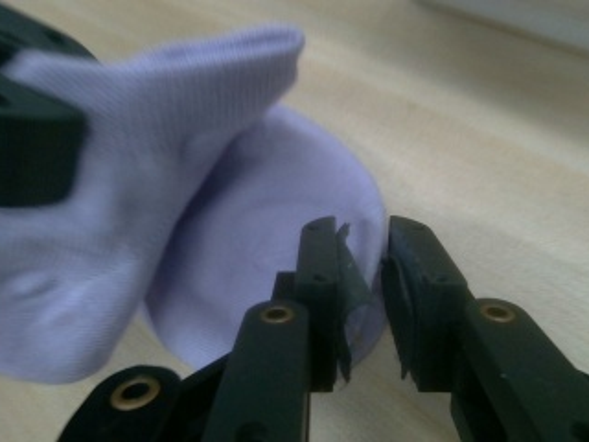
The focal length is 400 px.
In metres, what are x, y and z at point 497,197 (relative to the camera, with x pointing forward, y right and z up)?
(0.112, 0.059, 0.007)

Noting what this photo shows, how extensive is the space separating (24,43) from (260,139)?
0.057 m

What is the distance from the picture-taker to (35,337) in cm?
10.4

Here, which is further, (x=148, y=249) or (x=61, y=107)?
(x=148, y=249)

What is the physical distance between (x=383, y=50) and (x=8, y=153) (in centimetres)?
11.6

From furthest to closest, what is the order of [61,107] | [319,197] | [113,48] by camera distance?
[113,48], [319,197], [61,107]

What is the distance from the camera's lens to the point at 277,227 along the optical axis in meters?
0.104

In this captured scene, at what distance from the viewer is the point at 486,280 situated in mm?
107

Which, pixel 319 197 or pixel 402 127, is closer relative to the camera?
pixel 319 197

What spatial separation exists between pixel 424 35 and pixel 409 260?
9.6 centimetres

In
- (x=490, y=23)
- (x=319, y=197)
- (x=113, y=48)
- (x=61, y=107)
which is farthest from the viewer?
(x=113, y=48)

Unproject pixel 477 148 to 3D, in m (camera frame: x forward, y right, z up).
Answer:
(0.118, 0.056, 0.022)

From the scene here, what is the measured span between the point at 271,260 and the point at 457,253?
53mm

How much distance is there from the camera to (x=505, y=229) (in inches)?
4.30

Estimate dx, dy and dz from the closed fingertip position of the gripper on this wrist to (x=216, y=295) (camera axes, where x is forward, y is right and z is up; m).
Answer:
(0.002, -0.039, -0.014)

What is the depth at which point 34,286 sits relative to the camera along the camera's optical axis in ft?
0.332

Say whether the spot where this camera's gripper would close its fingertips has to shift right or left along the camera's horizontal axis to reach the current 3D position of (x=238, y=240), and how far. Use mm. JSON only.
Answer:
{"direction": "left", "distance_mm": 32}

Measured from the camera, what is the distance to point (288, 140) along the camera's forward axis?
0.110 meters

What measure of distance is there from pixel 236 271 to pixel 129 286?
28 millimetres

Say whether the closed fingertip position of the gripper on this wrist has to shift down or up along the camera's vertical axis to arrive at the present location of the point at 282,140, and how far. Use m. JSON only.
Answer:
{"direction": "up", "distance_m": 0.029}

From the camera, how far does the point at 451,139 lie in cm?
12.2

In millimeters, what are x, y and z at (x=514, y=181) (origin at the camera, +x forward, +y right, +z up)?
(112, 64, 12)

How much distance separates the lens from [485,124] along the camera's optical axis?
0.119 metres

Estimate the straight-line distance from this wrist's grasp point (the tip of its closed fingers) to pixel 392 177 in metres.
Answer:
0.028

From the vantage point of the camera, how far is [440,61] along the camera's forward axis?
0.427 ft

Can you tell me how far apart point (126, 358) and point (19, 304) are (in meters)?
0.043

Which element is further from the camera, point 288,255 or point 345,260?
point 288,255
